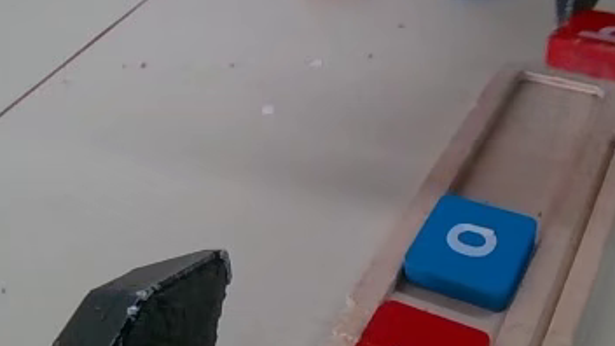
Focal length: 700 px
width (the blue block located at column 469, row 250):
3.3 centimetres
nearer item, the blue block located at column 469, row 250 vs the wooden tray:
the blue block
